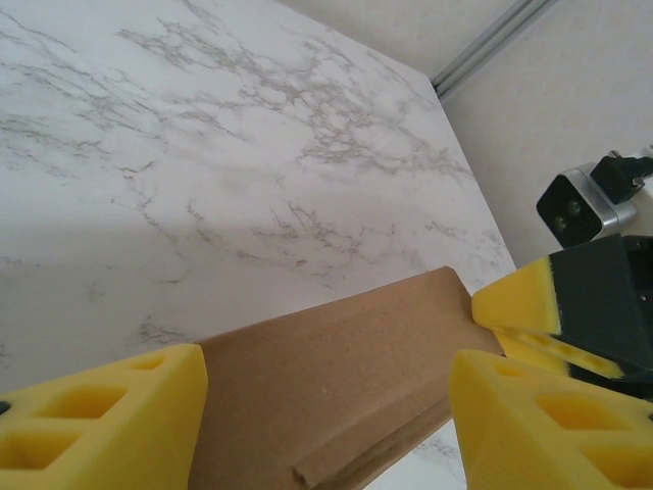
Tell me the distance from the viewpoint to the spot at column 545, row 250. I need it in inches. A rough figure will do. 26
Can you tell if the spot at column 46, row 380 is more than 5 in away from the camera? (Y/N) Y
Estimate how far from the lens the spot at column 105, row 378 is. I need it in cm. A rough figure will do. 7
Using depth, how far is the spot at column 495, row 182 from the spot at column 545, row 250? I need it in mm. 152
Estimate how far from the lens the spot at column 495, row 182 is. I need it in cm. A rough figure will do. 73
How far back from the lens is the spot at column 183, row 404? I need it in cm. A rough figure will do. 8
